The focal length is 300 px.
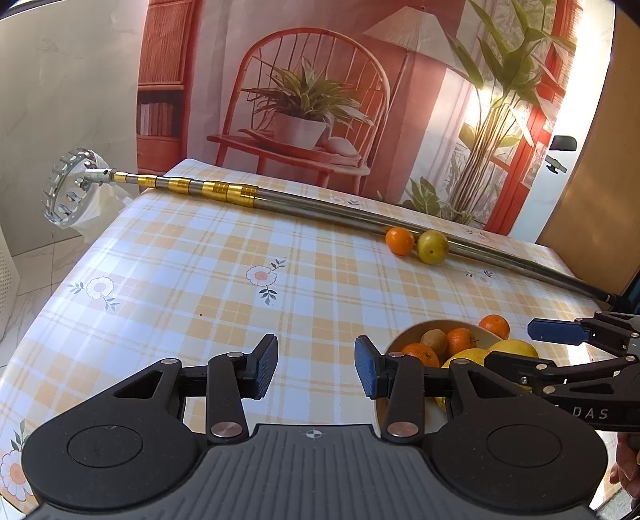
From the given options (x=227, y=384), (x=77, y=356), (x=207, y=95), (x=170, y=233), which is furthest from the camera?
(x=207, y=95)

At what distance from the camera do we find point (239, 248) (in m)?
0.333

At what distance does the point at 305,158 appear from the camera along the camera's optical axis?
78.5 cm

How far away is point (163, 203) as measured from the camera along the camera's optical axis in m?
0.374

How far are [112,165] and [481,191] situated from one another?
130.4cm

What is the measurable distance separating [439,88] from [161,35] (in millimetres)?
776

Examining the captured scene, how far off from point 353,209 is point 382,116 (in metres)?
0.437

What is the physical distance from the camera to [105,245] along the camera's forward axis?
0.932ft

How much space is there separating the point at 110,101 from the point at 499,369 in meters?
1.255

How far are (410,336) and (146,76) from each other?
37.03 inches

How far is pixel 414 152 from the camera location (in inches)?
29.06

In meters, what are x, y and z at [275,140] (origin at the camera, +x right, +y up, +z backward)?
(-0.107, 0.354, -0.762)

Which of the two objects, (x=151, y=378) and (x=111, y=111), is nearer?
(x=151, y=378)

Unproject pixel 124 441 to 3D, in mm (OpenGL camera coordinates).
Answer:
(-42, -38, -48)

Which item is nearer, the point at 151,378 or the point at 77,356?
the point at 151,378

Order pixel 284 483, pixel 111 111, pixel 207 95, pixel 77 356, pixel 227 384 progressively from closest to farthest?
pixel 284 483 → pixel 227 384 → pixel 77 356 → pixel 207 95 → pixel 111 111

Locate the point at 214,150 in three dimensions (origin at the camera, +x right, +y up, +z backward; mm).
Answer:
(-292, 348, -790)

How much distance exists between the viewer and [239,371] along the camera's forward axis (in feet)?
0.316

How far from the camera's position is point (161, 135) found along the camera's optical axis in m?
0.756

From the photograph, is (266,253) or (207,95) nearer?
(266,253)

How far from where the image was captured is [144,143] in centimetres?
77.4

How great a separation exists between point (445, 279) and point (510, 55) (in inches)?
27.01

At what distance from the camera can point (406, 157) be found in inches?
29.62
